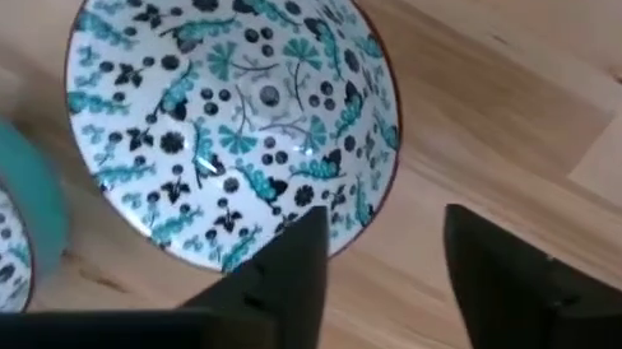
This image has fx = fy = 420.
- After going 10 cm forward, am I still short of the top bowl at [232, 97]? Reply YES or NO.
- NO.
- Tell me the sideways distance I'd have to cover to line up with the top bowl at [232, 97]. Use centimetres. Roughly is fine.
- Left by 6 cm.
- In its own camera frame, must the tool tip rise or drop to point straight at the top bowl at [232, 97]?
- Up.
